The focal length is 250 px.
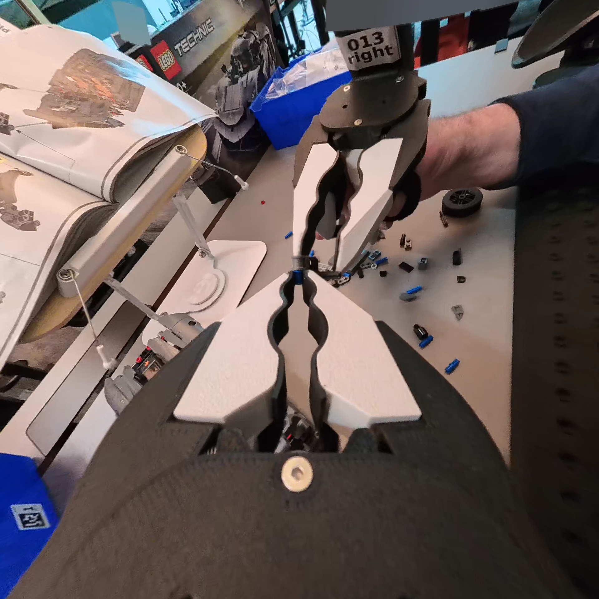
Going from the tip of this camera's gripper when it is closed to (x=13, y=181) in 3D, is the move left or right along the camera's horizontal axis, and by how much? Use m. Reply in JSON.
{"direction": "left", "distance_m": 0.251}

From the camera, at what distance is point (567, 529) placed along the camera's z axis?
14.9 cm

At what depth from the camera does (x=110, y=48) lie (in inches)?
13.67

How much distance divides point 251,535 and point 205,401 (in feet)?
0.108

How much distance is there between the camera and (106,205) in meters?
0.255

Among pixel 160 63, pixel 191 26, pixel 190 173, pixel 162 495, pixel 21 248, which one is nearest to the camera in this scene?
pixel 162 495

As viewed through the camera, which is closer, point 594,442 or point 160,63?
point 594,442

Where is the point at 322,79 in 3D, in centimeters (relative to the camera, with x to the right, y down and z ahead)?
(4.5, -42.2, 48.2)

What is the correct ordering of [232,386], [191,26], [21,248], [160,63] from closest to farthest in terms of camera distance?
[232,386], [21,248], [160,63], [191,26]

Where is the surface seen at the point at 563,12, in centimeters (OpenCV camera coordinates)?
(32.2, -35.0, 30.7)

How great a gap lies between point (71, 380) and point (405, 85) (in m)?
0.605

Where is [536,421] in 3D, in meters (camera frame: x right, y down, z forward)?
(0.170, 0.088, 0.181)

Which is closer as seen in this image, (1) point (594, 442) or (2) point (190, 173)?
(1) point (594, 442)

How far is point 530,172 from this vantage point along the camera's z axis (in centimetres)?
25.3

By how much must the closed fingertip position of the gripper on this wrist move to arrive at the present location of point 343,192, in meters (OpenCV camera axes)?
(0.038, -0.077, 0.064)

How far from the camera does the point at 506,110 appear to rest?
232 millimetres

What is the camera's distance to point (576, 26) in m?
0.278

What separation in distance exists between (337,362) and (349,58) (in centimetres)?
22.1

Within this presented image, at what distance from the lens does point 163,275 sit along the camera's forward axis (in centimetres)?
50.6

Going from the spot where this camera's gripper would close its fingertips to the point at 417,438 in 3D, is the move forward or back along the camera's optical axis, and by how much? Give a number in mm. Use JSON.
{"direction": "back", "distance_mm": 93}

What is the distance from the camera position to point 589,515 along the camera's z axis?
0.487 feet

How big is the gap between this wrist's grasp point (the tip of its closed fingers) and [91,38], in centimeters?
47.7

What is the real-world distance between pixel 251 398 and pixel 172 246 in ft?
1.886

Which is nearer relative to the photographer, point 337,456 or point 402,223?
point 337,456

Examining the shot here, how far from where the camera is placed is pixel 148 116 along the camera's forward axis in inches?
11.91

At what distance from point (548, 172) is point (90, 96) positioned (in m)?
0.501

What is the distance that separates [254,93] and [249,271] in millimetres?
460
